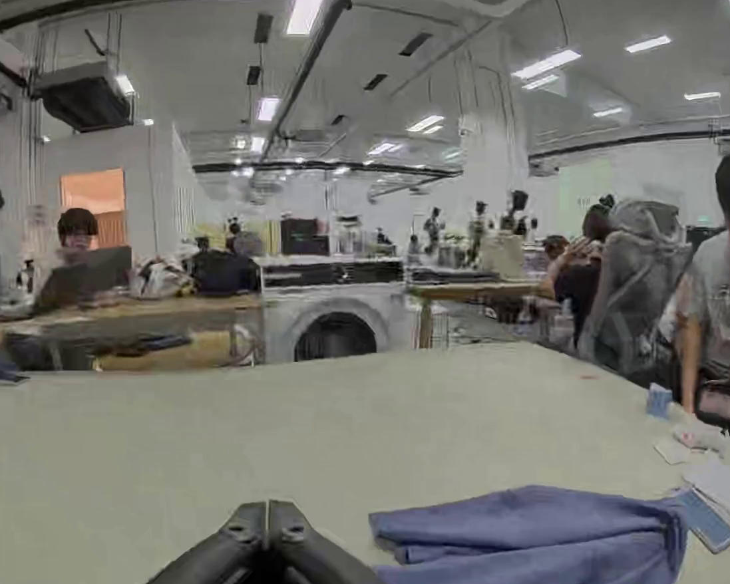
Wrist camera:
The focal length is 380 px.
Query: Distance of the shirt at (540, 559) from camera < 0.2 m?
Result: nope
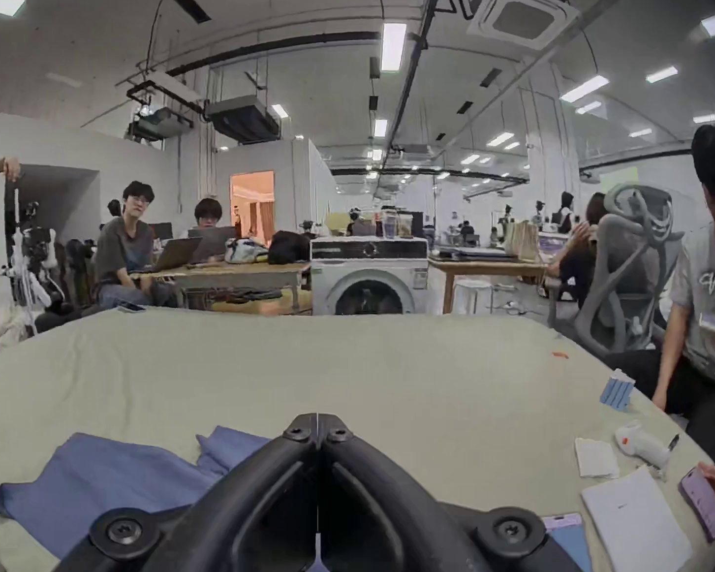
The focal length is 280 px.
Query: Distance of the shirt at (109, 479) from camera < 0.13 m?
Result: nope
